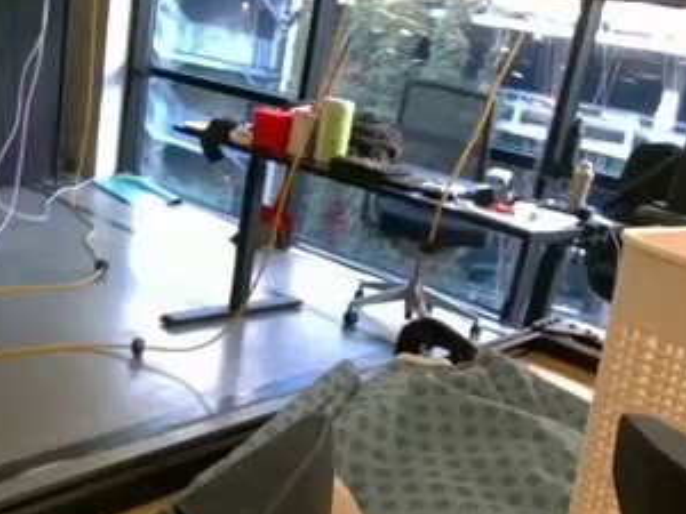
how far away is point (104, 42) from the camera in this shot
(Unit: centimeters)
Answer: around 510.8 cm
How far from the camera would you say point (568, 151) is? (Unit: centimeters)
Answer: around 370.3 cm
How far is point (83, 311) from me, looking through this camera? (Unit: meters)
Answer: around 3.180 m
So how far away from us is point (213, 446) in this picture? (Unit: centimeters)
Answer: around 45.2 cm
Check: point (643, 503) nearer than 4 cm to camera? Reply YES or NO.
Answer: NO
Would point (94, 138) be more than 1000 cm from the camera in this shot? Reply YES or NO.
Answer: NO
